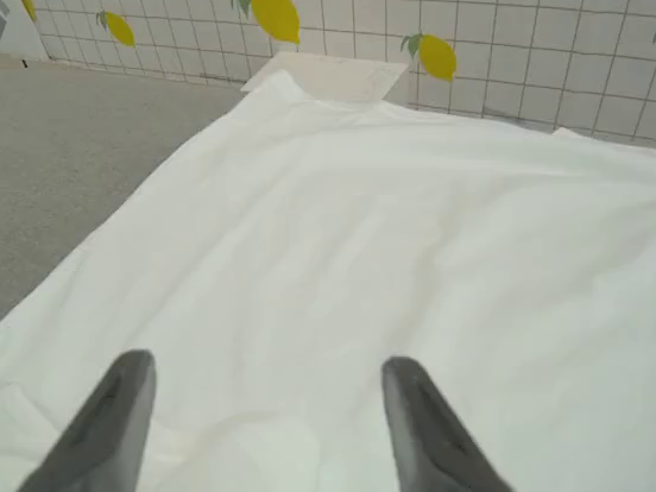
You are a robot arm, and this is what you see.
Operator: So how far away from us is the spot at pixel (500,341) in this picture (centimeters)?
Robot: 23 centimeters
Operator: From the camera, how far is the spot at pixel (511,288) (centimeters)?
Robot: 26 centimeters
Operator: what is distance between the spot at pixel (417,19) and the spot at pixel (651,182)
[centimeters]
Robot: 63 centimeters
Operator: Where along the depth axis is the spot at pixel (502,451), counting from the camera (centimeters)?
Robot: 20 centimeters
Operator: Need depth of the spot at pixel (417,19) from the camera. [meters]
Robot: 0.87 meters
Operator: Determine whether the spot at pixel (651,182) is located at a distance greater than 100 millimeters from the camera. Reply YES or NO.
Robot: YES
